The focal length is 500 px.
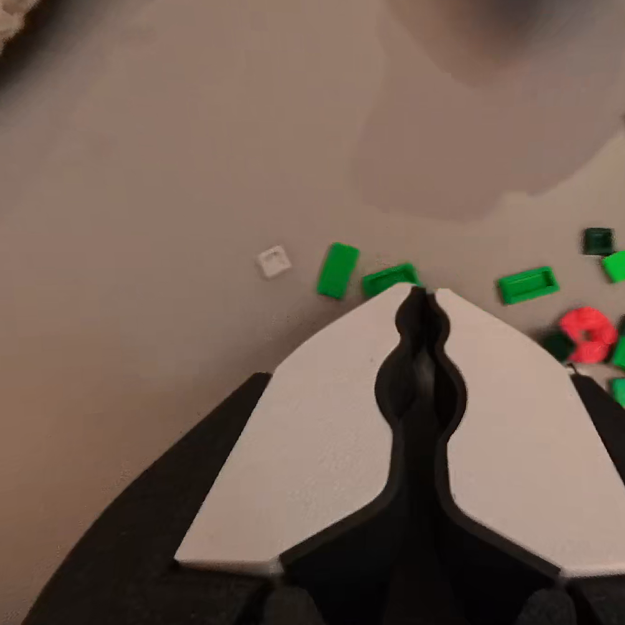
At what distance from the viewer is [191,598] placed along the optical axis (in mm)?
63

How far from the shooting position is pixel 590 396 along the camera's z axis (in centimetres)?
8.0

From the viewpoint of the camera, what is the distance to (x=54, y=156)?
0.187 metres

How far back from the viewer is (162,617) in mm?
62

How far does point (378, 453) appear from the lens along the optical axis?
0.254 ft

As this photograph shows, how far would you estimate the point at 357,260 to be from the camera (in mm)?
153

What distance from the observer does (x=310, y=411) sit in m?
0.088
